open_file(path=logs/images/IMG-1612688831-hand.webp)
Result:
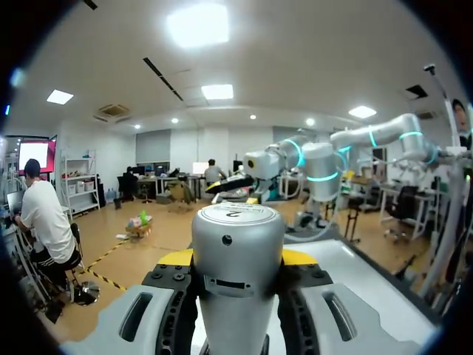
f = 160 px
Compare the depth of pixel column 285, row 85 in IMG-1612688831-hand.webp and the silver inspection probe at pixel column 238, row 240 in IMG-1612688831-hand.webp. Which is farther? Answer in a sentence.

Of pixel column 285, row 85 in IMG-1612688831-hand.webp and the silver inspection probe at pixel column 238, row 240 in IMG-1612688831-hand.webp, the one sitting further away is pixel column 285, row 85 in IMG-1612688831-hand.webp.

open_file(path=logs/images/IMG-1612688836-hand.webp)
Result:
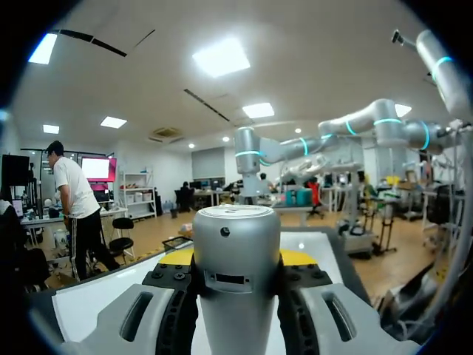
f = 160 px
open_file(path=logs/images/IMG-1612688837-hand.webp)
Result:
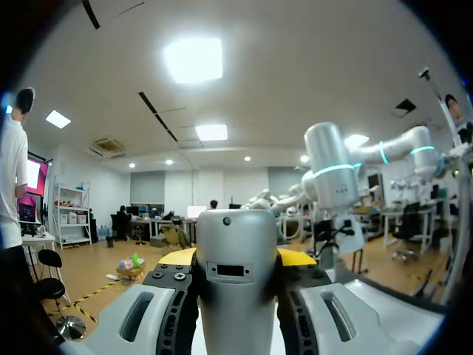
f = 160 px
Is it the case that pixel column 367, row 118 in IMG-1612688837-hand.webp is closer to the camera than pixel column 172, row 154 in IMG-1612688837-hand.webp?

Yep.

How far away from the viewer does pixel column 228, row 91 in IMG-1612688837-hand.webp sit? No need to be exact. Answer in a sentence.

Pixel column 228, row 91 in IMG-1612688837-hand.webp sits 1.9 meters from the camera.

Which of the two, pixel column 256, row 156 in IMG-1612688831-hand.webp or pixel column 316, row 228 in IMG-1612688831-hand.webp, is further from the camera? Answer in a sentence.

When pixel column 256, row 156 in IMG-1612688831-hand.webp and pixel column 316, row 228 in IMG-1612688831-hand.webp are compared by camera distance, the farther is pixel column 316, row 228 in IMG-1612688831-hand.webp.

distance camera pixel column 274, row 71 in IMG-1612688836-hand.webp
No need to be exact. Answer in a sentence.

Pixel column 274, row 71 in IMG-1612688836-hand.webp appears at a camera distance of 1.9 meters.

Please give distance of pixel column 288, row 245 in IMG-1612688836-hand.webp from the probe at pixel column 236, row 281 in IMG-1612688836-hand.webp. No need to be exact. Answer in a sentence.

The distance separating pixel column 288, row 245 in IMG-1612688836-hand.webp and the probe at pixel column 236, row 281 in IMG-1612688836-hand.webp is roughly 0.6 meters.

